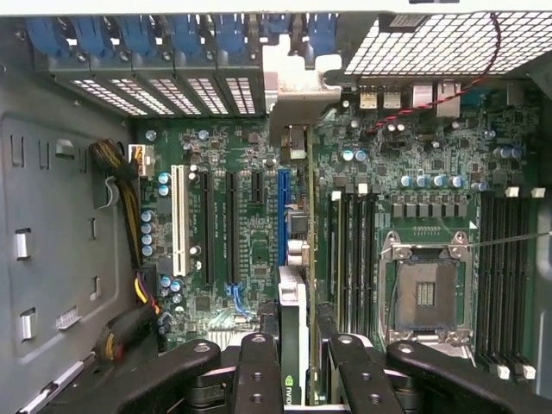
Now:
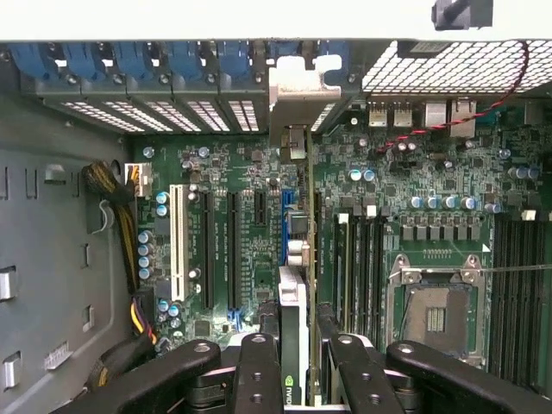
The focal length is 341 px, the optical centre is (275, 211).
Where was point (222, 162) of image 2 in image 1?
[221, 144]
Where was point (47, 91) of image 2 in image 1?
[58, 68]
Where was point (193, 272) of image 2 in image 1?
[194, 249]
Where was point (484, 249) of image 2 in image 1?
[471, 226]
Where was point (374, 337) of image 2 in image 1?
[367, 311]
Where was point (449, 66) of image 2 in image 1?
[431, 46]
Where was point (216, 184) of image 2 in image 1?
[215, 165]
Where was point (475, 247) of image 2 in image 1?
[463, 224]
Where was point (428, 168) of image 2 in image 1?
[417, 149]
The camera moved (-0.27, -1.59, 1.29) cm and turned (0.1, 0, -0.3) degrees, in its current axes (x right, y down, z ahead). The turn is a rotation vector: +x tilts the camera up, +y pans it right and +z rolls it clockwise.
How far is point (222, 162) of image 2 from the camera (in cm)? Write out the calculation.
Match in image 1: (221, 144)
Lens distortion: small
With the camera's turn undone = (221, 144) rotated by (-0.1, 0, 0.3) degrees = (221, 144)
Disparity in y = 144 - 162 = -18 px
Pixels from centre = 144 - 211 = -67 px
Depth = (focal length * move down - pixels from centre * move ahead) / disparity = (341 * (-1.59) - (-67) * 1.29) / (-18) = (-542.19 - (-86.43)) / (-18) = -455.76 / (-18) = 25.3 cm
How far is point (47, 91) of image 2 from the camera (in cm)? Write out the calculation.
Match in image 1: (58, 68)
Lens distortion: small
With the camera's turn undone = (58, 68) rotated by (-0.1, 0, 0.3) degrees = (59, 68)
Disparity in y = 68 - 91 = -23 px
Pixels from centre = 68 - 211 = -143 px
Depth = (focal length * move down - pixels from centre * move ahead) / disparity = (341 * (-1.59) - (-143) * 1.29) / (-23) = (-542.19 - (-184.47)) / (-23) = -357.72 / (-23) = 15.6 cm
